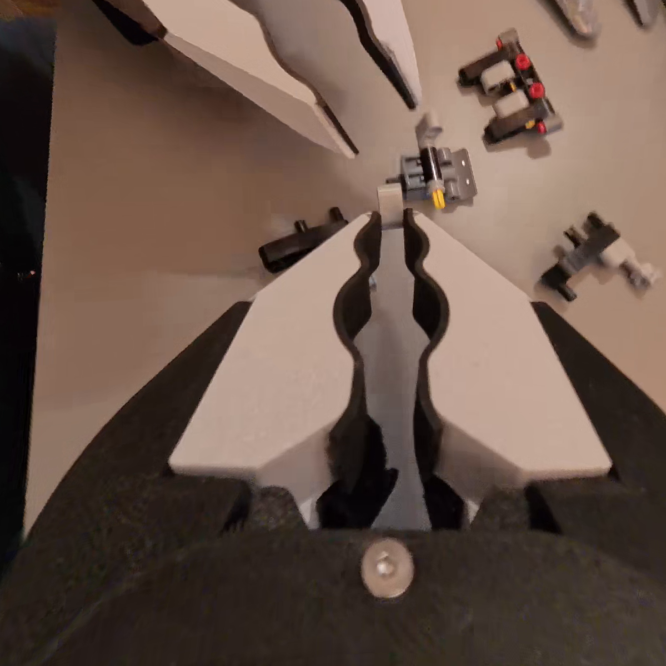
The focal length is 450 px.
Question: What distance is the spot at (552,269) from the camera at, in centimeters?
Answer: approx. 16.7 cm

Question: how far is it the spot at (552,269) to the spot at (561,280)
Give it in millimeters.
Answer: approx. 6 mm

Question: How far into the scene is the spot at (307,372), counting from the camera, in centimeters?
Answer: approx. 8.1 cm

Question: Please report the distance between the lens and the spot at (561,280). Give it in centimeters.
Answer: approx. 16.7 cm

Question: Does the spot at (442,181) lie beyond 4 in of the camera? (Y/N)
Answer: Y

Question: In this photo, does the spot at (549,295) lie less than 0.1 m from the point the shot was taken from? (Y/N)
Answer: N

